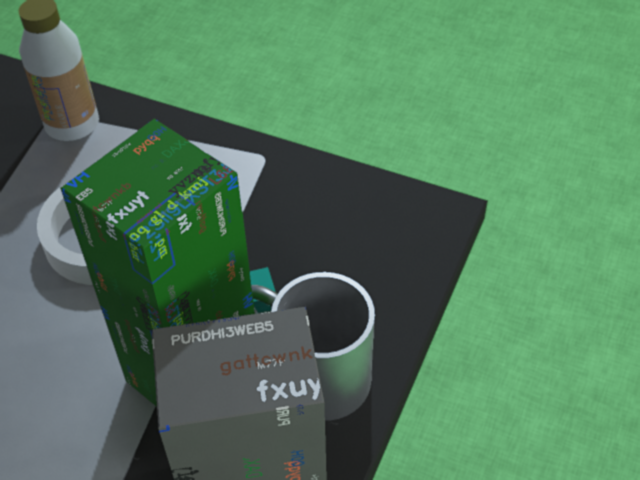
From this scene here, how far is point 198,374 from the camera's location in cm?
50.2

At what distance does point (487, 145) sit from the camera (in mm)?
1746

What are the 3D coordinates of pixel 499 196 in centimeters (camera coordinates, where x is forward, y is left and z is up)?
(166.7, -31.2, 7.6)

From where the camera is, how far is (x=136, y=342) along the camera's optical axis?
0.61m

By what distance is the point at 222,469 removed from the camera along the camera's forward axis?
20.82 inches

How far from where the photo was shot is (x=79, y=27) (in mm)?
1979

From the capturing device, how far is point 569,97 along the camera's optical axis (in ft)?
5.98

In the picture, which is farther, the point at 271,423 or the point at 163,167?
the point at 163,167

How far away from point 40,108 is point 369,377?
0.38 meters

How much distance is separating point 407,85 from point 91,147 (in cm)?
110.3

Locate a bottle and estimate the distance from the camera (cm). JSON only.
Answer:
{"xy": [56, 72], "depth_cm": 78.0}

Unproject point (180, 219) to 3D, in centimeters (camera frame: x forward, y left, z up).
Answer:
(50.9, 7.4, 1.1)

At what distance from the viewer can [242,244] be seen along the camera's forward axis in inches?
22.65

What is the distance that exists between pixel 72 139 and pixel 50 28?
112 millimetres

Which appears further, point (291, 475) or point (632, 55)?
point (632, 55)

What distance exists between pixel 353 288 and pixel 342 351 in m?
0.05

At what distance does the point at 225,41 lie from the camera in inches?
76.50

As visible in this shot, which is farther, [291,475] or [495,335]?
[495,335]
